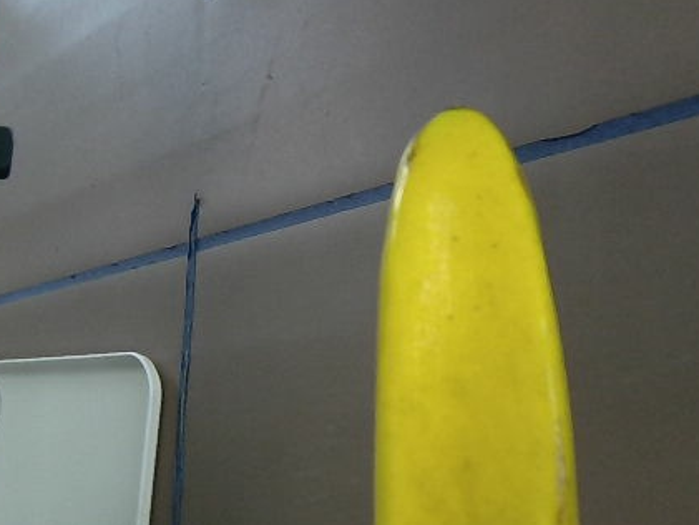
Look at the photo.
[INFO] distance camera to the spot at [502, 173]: 15.8 cm.
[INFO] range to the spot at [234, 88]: 58.1 cm.
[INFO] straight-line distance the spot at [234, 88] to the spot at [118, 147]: 14.9 cm.
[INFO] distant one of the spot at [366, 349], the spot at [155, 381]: The spot at [155, 381].
